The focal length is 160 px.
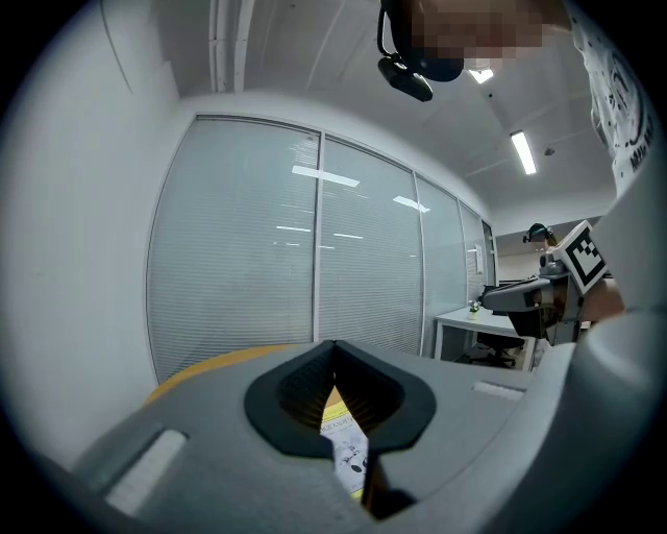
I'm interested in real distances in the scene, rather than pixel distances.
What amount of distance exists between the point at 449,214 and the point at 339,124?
181.2 cm

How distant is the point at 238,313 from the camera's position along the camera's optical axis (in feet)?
2.686

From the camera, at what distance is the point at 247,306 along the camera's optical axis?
844 mm

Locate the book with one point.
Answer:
(346, 439)

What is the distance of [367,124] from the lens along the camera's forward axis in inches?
54.95

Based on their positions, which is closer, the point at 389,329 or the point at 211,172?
the point at 211,172

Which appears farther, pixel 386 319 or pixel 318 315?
pixel 386 319

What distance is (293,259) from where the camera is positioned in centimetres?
97.6

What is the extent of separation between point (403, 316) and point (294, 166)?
5.028 feet

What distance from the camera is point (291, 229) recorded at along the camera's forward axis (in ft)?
3.229

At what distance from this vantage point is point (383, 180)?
1.350m

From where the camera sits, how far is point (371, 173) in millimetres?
1302

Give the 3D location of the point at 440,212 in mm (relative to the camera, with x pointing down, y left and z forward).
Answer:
(-696, -1402, 1719)

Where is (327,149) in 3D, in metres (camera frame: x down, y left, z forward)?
(-0.987, 0.027, 1.147)

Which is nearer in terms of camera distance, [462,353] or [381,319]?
[381,319]

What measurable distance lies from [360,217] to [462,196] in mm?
2429

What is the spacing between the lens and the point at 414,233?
1449 mm

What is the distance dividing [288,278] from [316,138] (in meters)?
1.192
